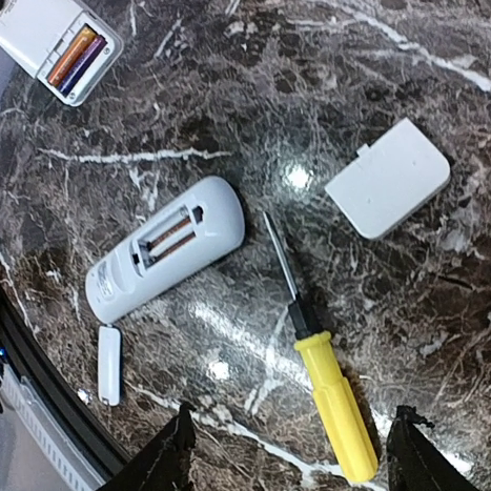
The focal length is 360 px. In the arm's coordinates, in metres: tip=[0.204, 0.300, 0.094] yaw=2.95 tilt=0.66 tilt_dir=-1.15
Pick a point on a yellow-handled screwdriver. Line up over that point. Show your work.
Yellow-handled screwdriver: pixel (332, 393)
Spot straight below the gripper: (359, 369)
Offset right in the image ≈ -0.009 m
Offset up in the image ≈ -0.009 m
Image right, in the arm's axes = (cos(yaw), sin(yaw)) = (cos(2.95), sin(2.95)) = (-0.982, 0.190)
Image up, in the arm's axes = (-sin(yaw), cos(yaw)) = (-0.190, -0.982)
Move = offset right × image right + offset up × image up = -0.009 × (-0.982, 0.190) + (-0.009) × (-0.190, -0.982) = (0.011, 0.007) m
Goal = tip + move = (0.204, 0.300) + (0.011, 0.007) = (0.215, 0.307) m
Distance to move = √(0.011² + 0.007²) = 0.013 m
Lined up to begin with (within 0.02 m)? 0.013 < 0.02, so yes
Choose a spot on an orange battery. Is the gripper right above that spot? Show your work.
Orange battery: pixel (86, 36)
Spot straight below the gripper: (359, 369)
Offset right in the image ≈ -0.125 m
Offset up in the image ≈ 0.179 m
Image right, in the arm's axes = (cos(yaw), sin(yaw)) = (cos(2.95), sin(2.95)) = (-0.982, 0.190)
Image up, in the arm's axes = (-sin(yaw), cos(yaw)) = (-0.190, -0.982)
Move = offset right × image right + offset up × image up = -0.125 × (-0.982, 0.190) + 0.179 × (-0.190, -0.982) = (0.089, -0.200) m
Goal = tip + move = (0.204, 0.300) + (0.089, -0.200) = (0.293, 0.100) m
Distance to move = √(0.089² + (-0.200)²) = 0.219 m
Lined up (within 0.02 m)? 0.219 ≥ 0.02, so no
